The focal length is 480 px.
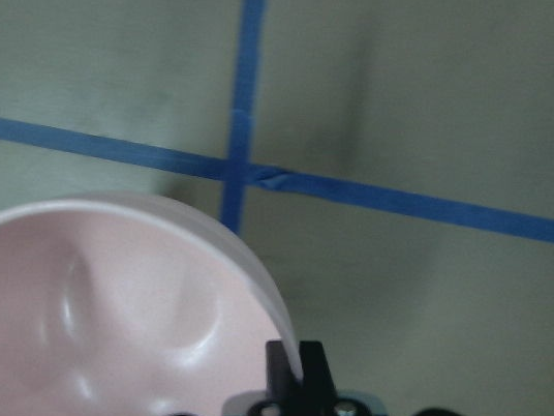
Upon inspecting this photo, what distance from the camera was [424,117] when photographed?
0.634 ft

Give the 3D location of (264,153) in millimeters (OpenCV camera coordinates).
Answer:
(-6, -23, 203)

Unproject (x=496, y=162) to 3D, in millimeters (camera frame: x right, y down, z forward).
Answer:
(88, -18, 196)

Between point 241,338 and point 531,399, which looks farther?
point 531,399

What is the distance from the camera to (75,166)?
21.1 centimetres

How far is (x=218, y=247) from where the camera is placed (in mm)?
131

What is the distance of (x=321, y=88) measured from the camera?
0.19m

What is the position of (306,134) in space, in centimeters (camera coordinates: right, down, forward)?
(1.2, -3.1, 19.9)

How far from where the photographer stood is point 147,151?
0.21 m

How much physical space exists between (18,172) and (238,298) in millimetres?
121

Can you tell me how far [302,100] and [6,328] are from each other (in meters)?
0.14

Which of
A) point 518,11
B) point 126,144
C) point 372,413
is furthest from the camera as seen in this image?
point 126,144

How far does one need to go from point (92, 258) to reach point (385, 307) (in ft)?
0.41

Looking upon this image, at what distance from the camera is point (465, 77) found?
18.8cm

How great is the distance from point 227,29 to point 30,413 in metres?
0.16

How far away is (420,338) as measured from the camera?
220 millimetres

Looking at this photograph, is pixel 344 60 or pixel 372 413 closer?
pixel 372 413

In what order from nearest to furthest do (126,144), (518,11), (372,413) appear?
1. (372,413)
2. (518,11)
3. (126,144)

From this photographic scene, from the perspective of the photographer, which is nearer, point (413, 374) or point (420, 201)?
point (420, 201)

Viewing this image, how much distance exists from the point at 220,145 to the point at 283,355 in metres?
0.10

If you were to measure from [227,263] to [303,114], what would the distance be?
0.293 feet

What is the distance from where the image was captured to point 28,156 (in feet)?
0.70

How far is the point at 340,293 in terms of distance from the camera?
21.7 centimetres
